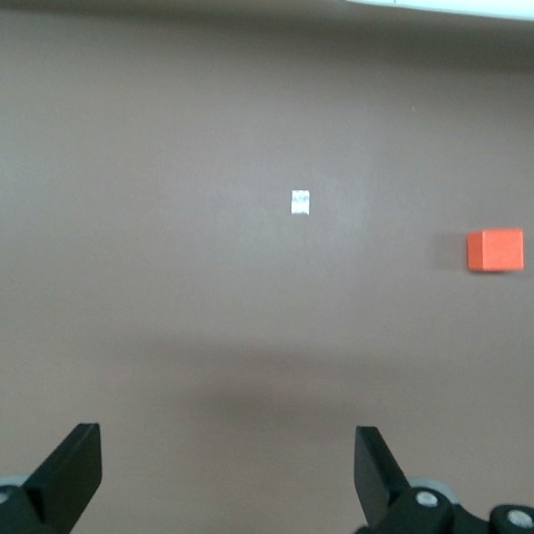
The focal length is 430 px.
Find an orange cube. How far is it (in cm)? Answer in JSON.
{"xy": [495, 250], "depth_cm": 53.7}
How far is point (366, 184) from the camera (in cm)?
58.5
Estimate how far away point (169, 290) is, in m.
0.610
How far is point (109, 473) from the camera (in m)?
0.625
